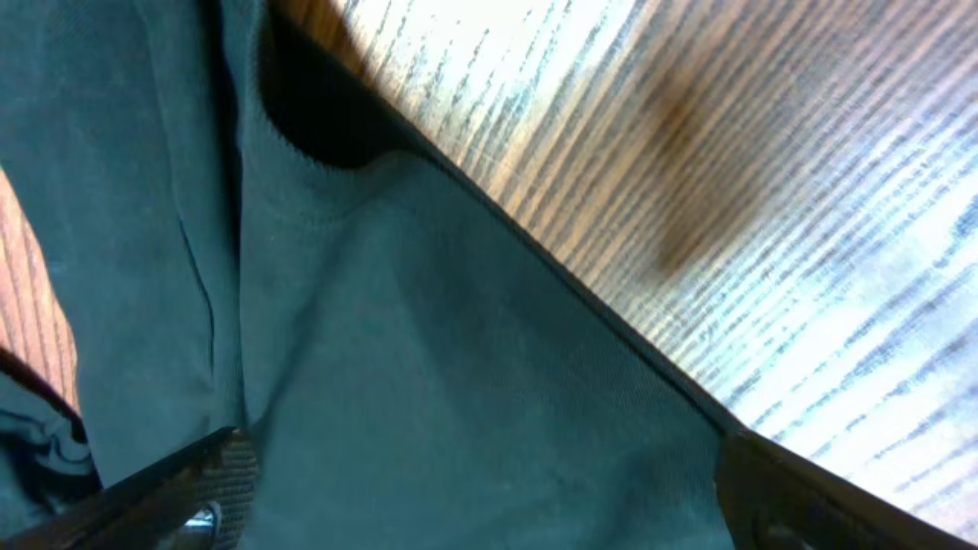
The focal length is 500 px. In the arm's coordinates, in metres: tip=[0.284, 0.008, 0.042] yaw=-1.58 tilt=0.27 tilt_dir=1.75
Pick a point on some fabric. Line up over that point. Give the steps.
Fabric: at (310, 298)
Going straight down, the gripper lands at: (534, 316)
Gap right in the image: about -0.071 m
Gap up in the image: about -0.005 m, after correcting for the viewing angle (in raw pixels, the point is above the landing spot)
Image right, in the arm's axes = (cos(yaw), sin(yaw)) = (cos(-1.58), sin(-1.58)) = (-0.009, -1.000)
Image up, in the arm's axes = (-sin(yaw), cos(yaw)) = (1.000, -0.009)
Move = gap right * image right + gap up * image up = -0.071 * (-0.009, -1.000) + (-0.005) * (1.000, -0.009) = (-0.004, 0.071) m
New position = tip + move = (0.284, 0.008) + (-0.004, 0.071) = (0.280, 0.079) m
Distance to move = sqrt((-0.004)^2 + 0.071^2) = 0.071 m
Lined up before moving (within 0.02 m)? 0.071 >= 0.02, so no
